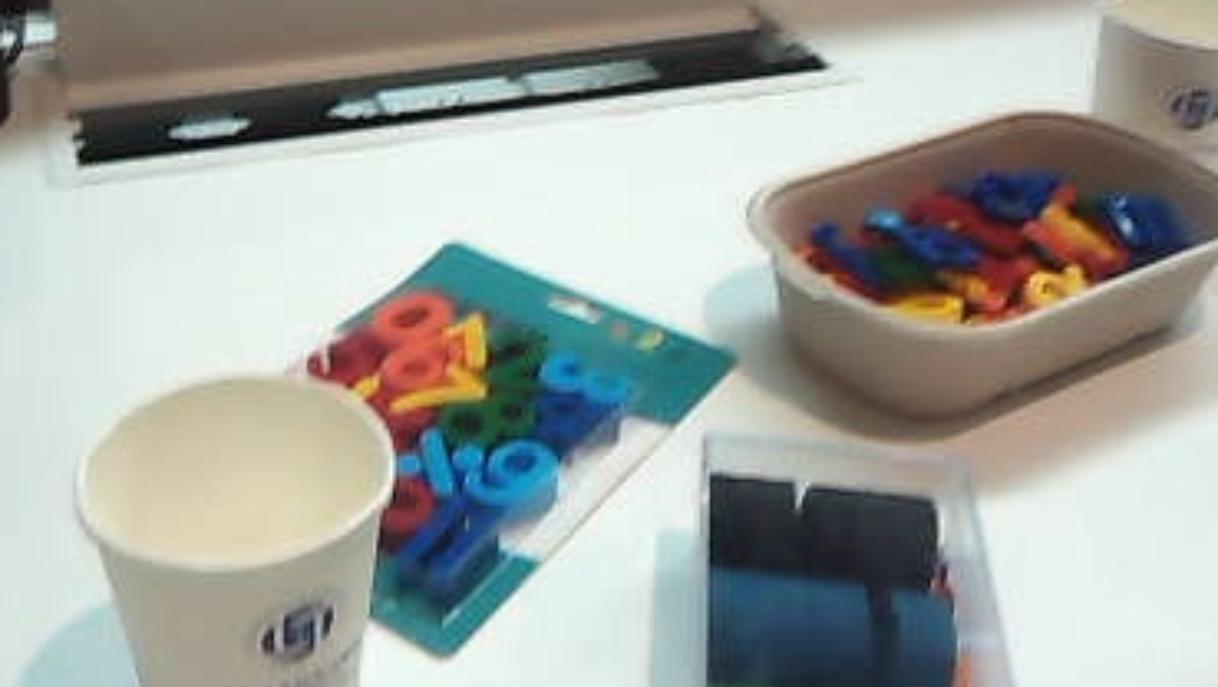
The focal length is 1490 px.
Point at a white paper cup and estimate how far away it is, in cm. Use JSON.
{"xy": [232, 497], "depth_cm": 39.7}
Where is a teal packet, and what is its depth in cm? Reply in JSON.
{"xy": [526, 391], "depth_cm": 50.2}
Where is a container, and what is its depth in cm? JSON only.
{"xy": [922, 368], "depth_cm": 48.8}
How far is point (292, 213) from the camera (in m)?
0.628
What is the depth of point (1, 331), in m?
0.551
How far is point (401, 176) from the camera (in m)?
0.655
